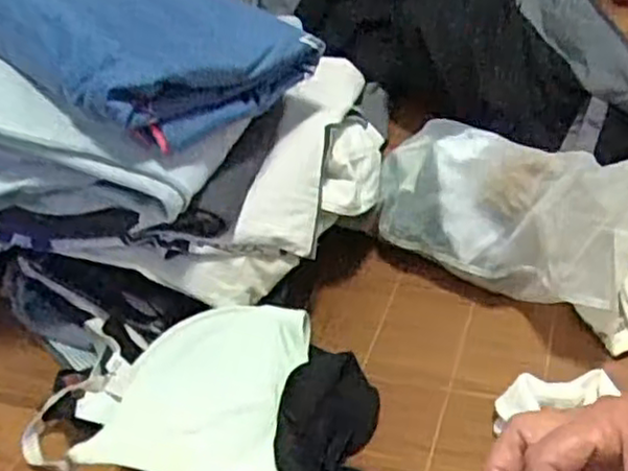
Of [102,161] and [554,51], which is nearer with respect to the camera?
[102,161]

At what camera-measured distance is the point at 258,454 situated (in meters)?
0.541

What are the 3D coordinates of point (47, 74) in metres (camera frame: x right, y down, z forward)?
(-0.191, -0.120, 0.579)

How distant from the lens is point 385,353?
655mm

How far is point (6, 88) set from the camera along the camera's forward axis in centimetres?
58.4

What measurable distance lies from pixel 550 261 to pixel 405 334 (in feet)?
0.522

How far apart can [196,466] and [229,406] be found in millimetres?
46

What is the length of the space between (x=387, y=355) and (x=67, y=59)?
0.347 meters

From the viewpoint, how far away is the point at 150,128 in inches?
21.64

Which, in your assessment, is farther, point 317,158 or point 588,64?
point 588,64

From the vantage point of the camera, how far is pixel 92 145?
557mm

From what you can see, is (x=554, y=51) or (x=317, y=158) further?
(x=554, y=51)

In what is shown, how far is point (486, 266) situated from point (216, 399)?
25.9cm

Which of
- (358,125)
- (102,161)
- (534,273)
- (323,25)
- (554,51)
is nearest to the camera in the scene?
(102,161)

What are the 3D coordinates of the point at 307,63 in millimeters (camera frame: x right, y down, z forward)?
(-3, -143, 608)

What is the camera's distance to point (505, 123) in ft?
2.765

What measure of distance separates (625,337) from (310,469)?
283 millimetres

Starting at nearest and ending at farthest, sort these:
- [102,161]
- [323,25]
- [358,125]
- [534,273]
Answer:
[102,161], [534,273], [358,125], [323,25]

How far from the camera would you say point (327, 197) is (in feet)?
2.148

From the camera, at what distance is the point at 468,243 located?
66.1 centimetres

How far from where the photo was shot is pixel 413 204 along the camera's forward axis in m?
0.688

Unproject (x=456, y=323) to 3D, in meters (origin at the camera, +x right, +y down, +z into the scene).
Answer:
(0.133, 0.082, 0.669)

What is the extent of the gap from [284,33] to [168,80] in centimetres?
11.5
